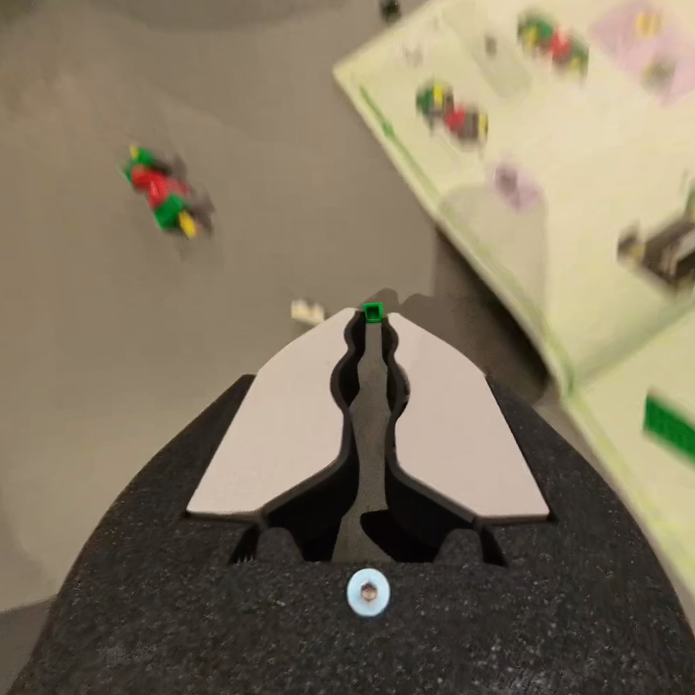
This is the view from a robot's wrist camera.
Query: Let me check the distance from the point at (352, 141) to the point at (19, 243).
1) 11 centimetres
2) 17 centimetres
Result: 2) 17 centimetres
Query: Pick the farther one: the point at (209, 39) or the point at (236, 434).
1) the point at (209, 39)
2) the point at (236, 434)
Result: 1) the point at (209, 39)
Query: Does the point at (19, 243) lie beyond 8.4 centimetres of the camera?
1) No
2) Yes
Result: 2) Yes
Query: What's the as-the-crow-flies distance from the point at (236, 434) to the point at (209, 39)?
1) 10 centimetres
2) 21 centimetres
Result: 2) 21 centimetres
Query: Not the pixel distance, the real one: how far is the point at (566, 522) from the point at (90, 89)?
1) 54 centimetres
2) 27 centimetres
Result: 2) 27 centimetres
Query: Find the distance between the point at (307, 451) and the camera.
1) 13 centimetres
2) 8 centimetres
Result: 2) 8 centimetres
